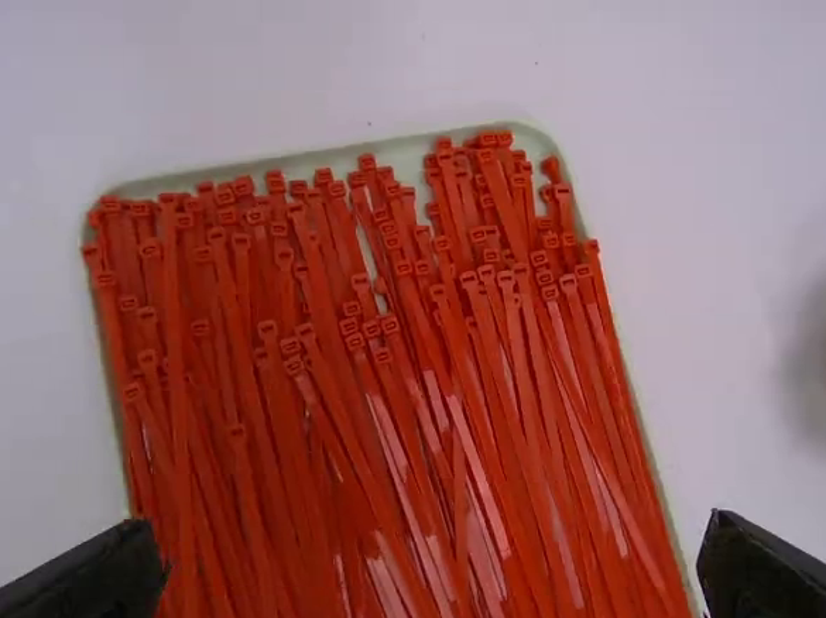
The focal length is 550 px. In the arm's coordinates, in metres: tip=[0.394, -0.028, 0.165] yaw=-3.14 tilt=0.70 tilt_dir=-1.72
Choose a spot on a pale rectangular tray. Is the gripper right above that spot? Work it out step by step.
Pale rectangular tray: pixel (417, 147)
Going straight down, the gripper lands at: (384, 497)
Offset right in the picture ≈ 0.015 m
Offset up in the picture ≈ 0.192 m
Picture right, in the arm's axes = (cos(yaw), sin(yaw)) = (cos(-3.14), sin(-3.14)) = (-1.000, -0.002)
Picture up, in the arm's axes = (-sin(yaw), cos(yaw)) = (0.002, -1.000)
Move = offset right * picture right + offset up * picture up = 0.015 * (-1.000, -0.002) + 0.192 * (0.002, -1.000) = (-0.015, -0.192) m
New position = tip + move = (0.394, -0.028) + (-0.015, -0.192) = (0.379, -0.220) m
Distance to move = sqrt((-0.015)^2 + (-0.192)^2) = 0.193 m
Lined up (within 0.02 m)? 0.193 >= 0.02, so no
